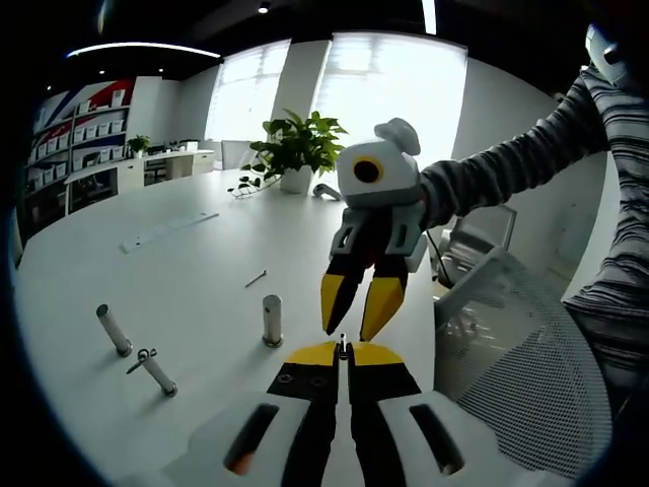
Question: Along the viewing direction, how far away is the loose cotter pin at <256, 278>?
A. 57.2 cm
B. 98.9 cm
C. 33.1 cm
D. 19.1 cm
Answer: C

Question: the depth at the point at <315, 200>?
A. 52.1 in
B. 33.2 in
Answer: B

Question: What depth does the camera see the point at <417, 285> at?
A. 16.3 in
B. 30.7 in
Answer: A

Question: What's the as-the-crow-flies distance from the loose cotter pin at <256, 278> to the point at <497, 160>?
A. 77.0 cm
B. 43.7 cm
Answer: B

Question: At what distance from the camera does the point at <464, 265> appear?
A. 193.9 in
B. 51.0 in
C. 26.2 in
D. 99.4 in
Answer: B

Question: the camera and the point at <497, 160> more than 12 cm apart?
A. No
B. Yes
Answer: B

